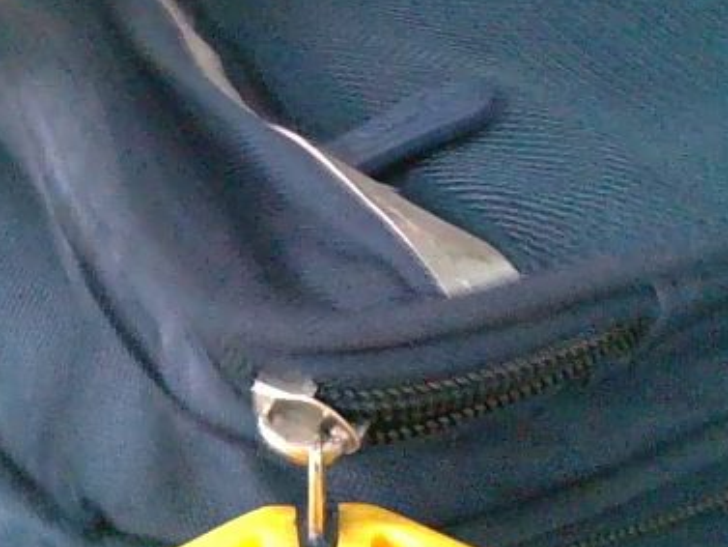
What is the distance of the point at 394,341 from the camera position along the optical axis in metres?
0.087

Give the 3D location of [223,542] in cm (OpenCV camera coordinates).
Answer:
(-1.5, 2.9, 8.0)

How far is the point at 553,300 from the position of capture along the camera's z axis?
92 millimetres

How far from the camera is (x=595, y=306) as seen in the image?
0.307 feet

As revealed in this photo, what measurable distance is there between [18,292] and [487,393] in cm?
8.2

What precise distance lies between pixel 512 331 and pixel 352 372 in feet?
0.066

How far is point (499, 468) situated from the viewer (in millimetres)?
103

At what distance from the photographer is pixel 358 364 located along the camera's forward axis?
85 mm

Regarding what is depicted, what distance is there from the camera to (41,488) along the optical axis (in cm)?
11.6

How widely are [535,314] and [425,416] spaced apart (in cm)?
1.8

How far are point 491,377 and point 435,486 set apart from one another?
0.063ft

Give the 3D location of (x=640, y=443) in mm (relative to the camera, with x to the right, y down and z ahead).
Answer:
(37, 23, 105)

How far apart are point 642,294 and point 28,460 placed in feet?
0.310

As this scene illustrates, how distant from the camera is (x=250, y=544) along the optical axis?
0.266 ft

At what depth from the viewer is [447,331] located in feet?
0.290

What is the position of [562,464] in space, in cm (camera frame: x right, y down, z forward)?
(2.6, 2.6, 10.5)

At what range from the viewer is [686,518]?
0.372 feet
